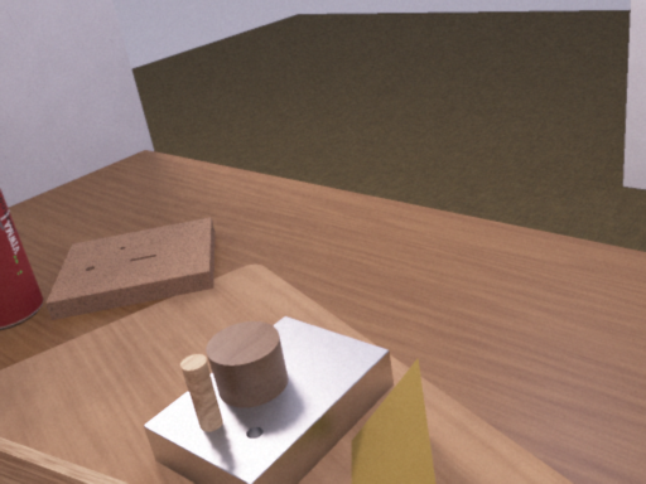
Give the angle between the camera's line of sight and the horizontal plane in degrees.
26
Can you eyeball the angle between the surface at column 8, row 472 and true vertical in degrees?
0
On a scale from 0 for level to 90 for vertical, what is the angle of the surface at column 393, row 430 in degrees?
51
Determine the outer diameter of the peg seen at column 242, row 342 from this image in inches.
1.6
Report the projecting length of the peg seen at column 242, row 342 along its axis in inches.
1.1
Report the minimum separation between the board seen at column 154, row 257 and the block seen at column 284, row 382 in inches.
4.4
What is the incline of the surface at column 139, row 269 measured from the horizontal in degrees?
0
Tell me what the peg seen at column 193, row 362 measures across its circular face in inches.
0.5
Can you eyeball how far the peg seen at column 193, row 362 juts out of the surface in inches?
1.5
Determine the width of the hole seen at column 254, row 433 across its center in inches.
0.3
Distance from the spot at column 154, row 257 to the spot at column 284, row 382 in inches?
9.1
